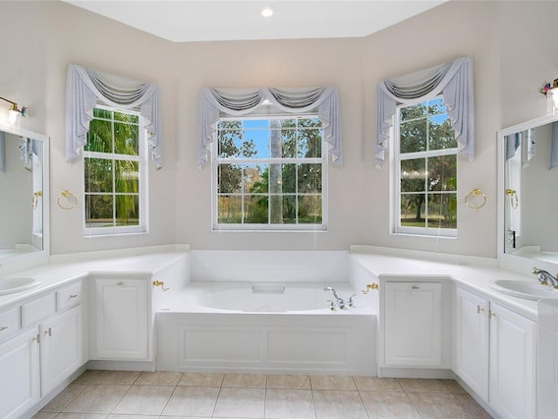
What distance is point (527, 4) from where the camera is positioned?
234 cm

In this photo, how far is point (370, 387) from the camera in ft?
7.38

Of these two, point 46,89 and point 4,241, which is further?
point 46,89

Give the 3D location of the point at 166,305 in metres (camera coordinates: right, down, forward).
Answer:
(-0.93, 0.79, 2.53)

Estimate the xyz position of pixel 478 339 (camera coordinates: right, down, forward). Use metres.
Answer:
(1.26, 0.82, 1.99)

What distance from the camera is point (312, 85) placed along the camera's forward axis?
128 inches

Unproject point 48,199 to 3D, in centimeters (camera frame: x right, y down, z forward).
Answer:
(-198, -9, 261)

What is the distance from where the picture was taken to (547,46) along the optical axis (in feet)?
7.22

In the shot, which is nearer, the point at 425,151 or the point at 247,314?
the point at 247,314

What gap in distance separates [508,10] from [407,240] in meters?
2.00

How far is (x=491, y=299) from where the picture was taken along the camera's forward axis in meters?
1.88

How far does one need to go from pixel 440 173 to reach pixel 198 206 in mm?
2399

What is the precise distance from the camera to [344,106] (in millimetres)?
3238

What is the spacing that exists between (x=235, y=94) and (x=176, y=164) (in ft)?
3.14

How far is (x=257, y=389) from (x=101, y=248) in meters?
1.94

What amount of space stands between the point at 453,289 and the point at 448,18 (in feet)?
7.61

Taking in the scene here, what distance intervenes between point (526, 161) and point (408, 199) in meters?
1.02

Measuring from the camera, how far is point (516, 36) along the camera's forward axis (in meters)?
2.40

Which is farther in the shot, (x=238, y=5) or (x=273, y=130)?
(x=273, y=130)

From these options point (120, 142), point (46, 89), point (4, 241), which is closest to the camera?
point (4, 241)

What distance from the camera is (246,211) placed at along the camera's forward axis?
339 cm

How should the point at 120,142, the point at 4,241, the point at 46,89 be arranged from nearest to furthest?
the point at 4,241, the point at 46,89, the point at 120,142

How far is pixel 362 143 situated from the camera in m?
3.26
